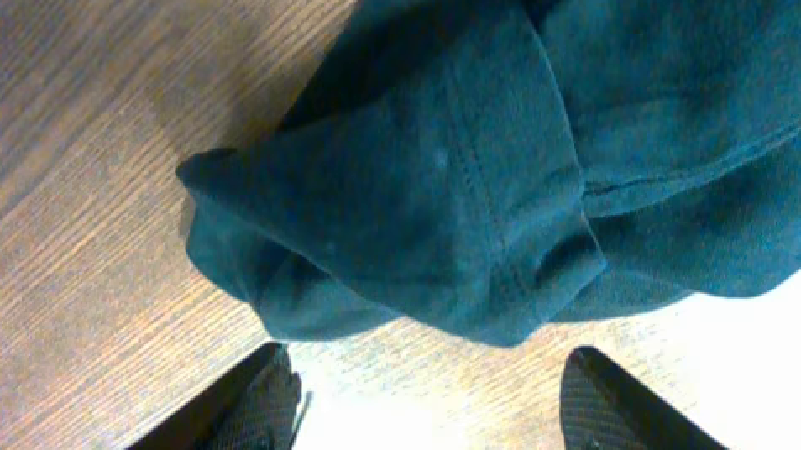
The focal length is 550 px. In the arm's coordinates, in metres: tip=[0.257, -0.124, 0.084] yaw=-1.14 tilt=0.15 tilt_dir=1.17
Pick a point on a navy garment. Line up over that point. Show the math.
Navy garment: pixel (560, 151)
Where the gripper would land: (442, 273)
Gap right in the image ~ 0.026 m
Gap up in the image ~ 0.029 m
Image right, in the arm's axes = (cos(yaw), sin(yaw)) = (cos(-1.14), sin(-1.14)) = (0.418, -0.909)
Image up, in the arm's axes = (-sin(yaw), cos(yaw)) = (0.909, 0.418)
Move = gap right * image right + gap up * image up = 0.026 * (0.418, -0.909) + 0.029 * (0.909, 0.418) = (0.037, -0.012) m
Goal = tip + move = (0.257, -0.124) + (0.037, -0.012) = (0.294, -0.136) m
Distance to move = sqrt(0.037**2 + (-0.012)**2) = 0.039 m
Lined up already (within 0.02 m)? 0.039 >= 0.02, so no
